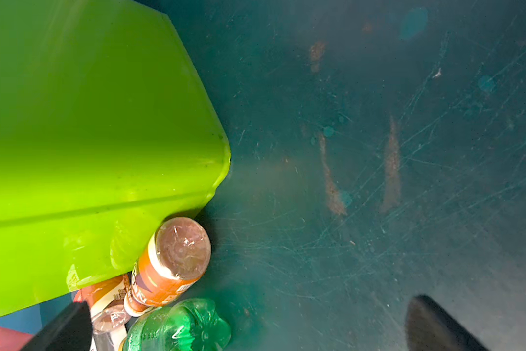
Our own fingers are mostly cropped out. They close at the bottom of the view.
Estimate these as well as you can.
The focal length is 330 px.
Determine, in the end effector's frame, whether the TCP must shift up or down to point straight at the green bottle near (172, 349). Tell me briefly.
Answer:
The gripper should go down.
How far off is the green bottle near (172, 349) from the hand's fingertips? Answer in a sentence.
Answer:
The separation between the fingertips and the green bottle near (172, 349) measures 0.229 m.
